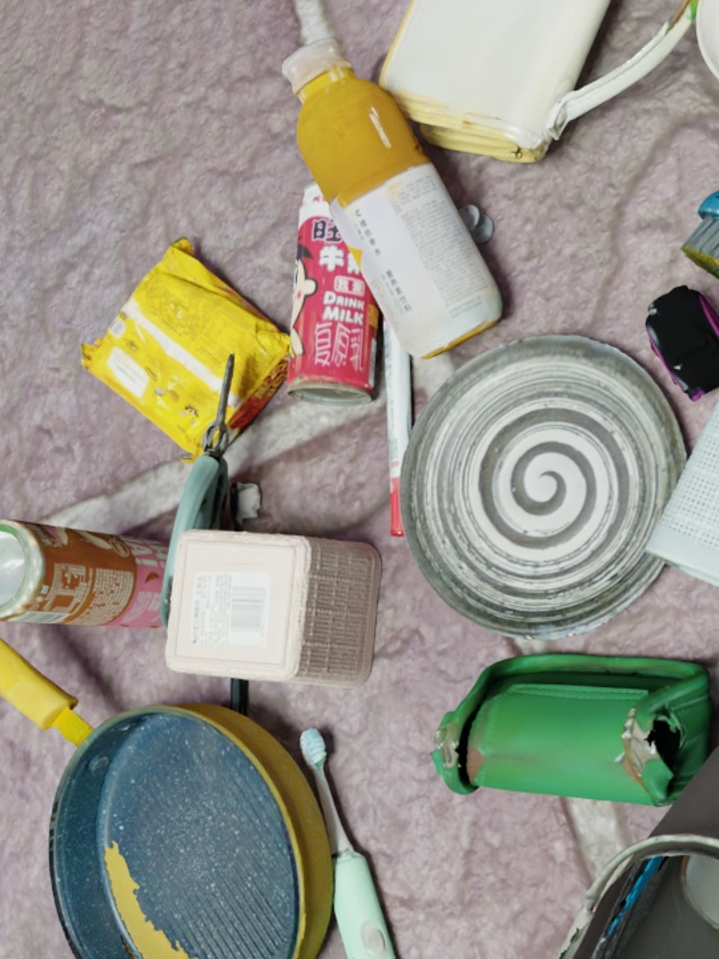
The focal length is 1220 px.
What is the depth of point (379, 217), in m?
0.685
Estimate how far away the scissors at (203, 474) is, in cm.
72.8
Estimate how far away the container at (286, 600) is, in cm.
70.6
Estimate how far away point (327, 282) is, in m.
0.738
